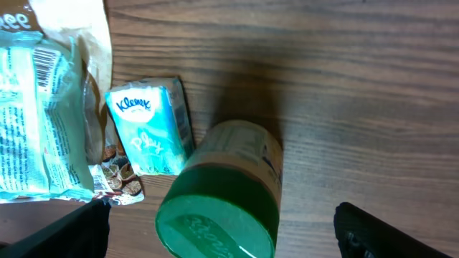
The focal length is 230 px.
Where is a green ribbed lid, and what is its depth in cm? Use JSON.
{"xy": [217, 217], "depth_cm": 11.1}
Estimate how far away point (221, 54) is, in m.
0.159
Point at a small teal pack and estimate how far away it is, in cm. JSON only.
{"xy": [145, 103], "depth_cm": 16.2}
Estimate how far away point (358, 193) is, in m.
0.183
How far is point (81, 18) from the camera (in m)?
0.159
